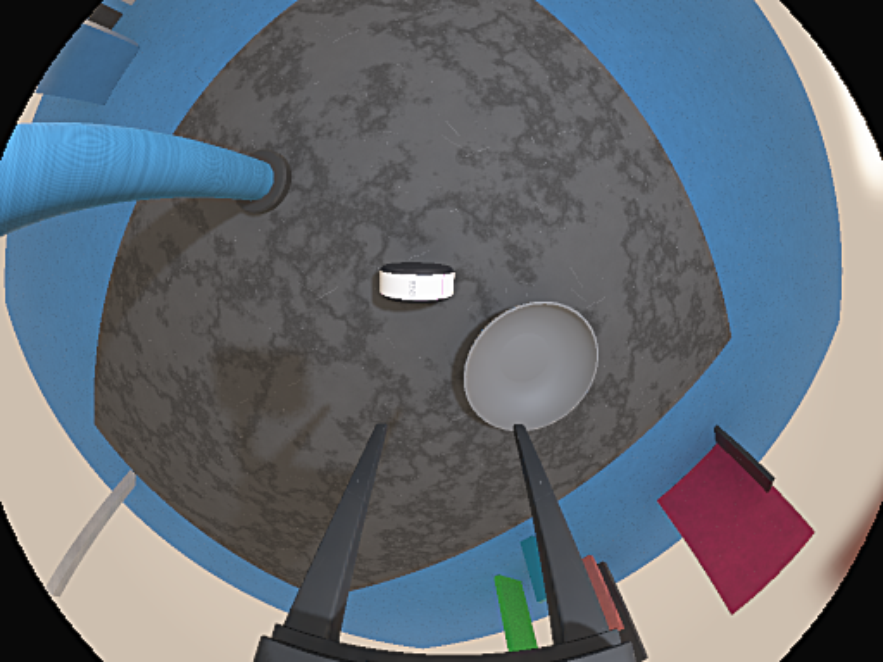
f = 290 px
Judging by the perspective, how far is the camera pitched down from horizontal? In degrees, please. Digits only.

71

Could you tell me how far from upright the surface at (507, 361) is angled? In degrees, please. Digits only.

90

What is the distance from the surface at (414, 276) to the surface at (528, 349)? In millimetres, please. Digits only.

213

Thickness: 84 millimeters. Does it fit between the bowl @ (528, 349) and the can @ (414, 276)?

No.

